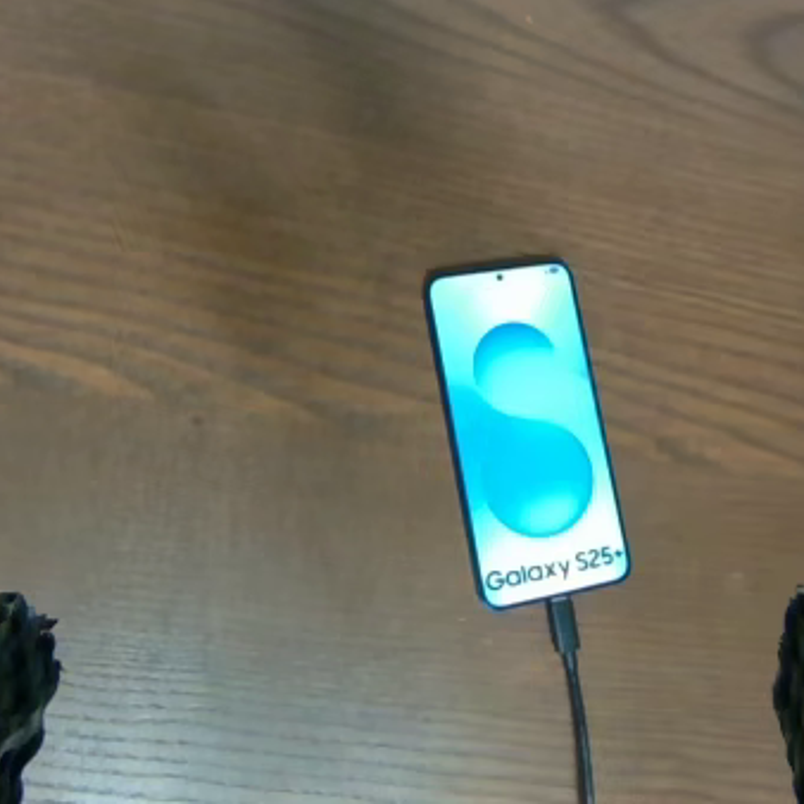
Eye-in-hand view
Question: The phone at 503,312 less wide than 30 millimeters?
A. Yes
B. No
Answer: B.

